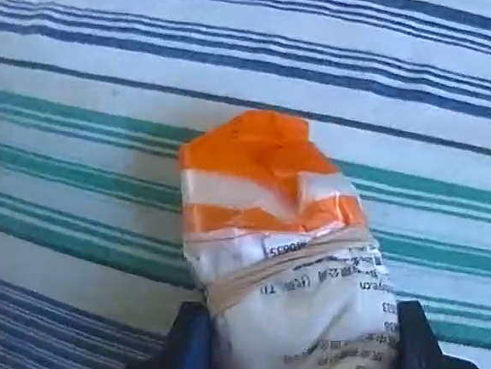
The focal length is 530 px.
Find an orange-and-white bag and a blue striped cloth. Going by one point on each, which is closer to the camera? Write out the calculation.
Orange-and-white bag: at (280, 247), depth ~ 11.0 cm
Blue striped cloth: at (488, 36), depth ~ 17.1 cm
Comparison: 11.0 < 17.1
Answer: orange-and-white bag
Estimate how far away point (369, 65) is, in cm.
16.4
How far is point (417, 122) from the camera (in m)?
0.157
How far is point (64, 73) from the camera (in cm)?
16.3
